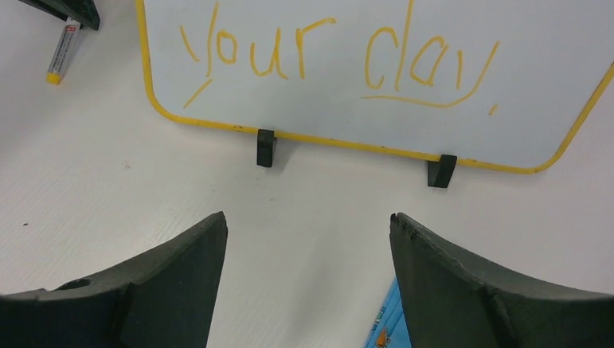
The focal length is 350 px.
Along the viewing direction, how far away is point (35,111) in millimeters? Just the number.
303
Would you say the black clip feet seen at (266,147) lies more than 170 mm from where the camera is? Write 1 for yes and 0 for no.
1
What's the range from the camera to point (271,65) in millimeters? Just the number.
257
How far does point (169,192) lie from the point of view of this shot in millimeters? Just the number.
291
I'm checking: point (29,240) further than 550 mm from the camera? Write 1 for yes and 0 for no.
0
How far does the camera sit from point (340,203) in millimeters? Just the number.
303
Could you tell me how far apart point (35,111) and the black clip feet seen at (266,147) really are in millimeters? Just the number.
209
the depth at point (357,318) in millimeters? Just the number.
272
